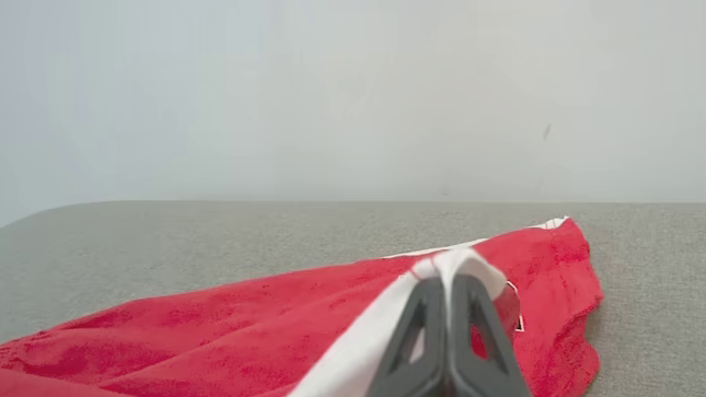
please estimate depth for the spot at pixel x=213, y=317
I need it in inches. about 12.3 inches
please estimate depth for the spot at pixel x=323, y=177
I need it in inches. about 26.4 inches
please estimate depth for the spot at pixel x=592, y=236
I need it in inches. about 12.6 inches
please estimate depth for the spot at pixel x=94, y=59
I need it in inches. about 29.9 inches
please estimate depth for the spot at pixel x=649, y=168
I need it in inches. about 18.8 inches
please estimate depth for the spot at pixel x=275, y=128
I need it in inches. about 26.5 inches
